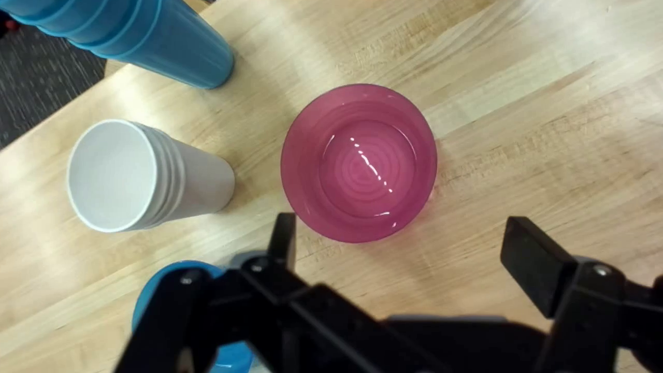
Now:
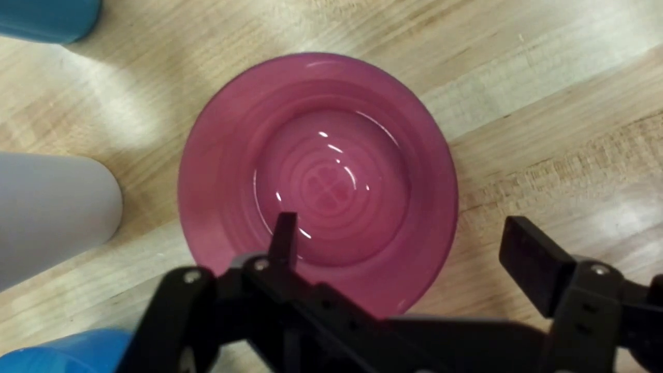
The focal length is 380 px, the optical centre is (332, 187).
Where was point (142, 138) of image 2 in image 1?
[250, 143]
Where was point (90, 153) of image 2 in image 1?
[217, 153]
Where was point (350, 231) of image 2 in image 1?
[379, 194]
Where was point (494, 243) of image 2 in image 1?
[469, 199]
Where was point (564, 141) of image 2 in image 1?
[508, 135]
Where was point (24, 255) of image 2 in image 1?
[194, 194]
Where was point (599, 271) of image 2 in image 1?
on the gripper
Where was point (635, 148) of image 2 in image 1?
[550, 138]
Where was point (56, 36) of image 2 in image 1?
[208, 83]
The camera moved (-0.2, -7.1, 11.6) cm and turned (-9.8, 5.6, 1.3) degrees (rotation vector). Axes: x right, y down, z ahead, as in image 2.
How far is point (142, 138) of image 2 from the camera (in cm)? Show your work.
In image 1: (250, 143)
Lens distortion: small
Corrected for the turn = (250, 143) rotated by (9.8, -5.6, -1.3) degrees = (205, 75)
Parallax in x = 205 - 142 = 63 px
Pixels from centre = 205 - 332 = -127 px
Depth = (focal length * move right - pixels from centre * move ahead) / parallax = (380 * (-0.2) - (-127) * 11.6) / 63 = (-76 - (-1473.2)) / 63 = 1397.2 / 63 = 22.2 cm
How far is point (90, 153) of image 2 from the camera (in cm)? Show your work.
In image 1: (217, 153)
Lens distortion: small
Corrected for the turn = (217, 153) rotated by (9.8, -5.6, -1.3) degrees = (169, 87)
Parallax in x = 169 - 90 = 79 px
Pixels from centre = 169 - 332 = -163 px
Depth = (focal length * move right - pixels from centre * move ahead) / parallax = (380 * (-0.2) - (-163) * 11.6) / 79 = (-76 - (-1890.8)) / 79 = 1814.8 / 79 = 23.0 cm
